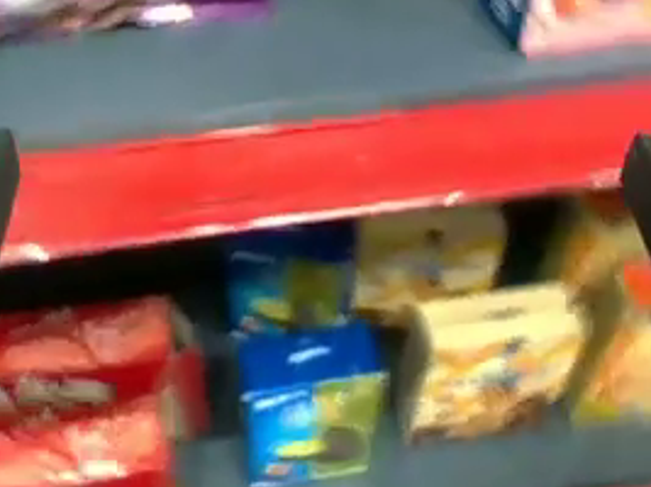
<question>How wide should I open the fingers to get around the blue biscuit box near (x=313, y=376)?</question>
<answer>about 4.1 inches</answer>
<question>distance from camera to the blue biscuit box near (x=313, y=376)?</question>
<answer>about 22.3 inches</answer>
